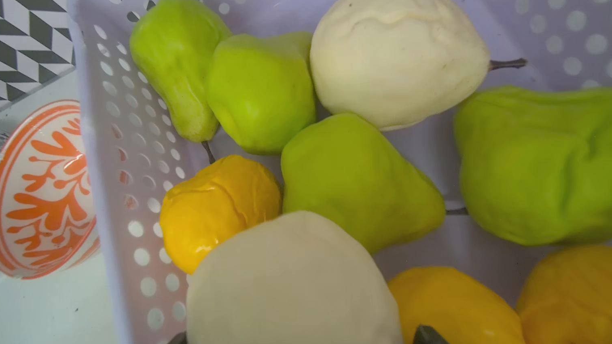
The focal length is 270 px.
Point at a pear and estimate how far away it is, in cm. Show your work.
Position in the image: (558, 153)
Edge pixels: (554, 93), (554, 243)
Size in the image = 243 - 93 = 150 px
Physical size: about 6.0 cm
Depth = focal length * physical size / size in the image = 270 * 6.0 / 150 = 10.8 cm
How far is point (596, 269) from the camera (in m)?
0.10
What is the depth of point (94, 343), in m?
0.21
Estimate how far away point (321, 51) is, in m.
0.14
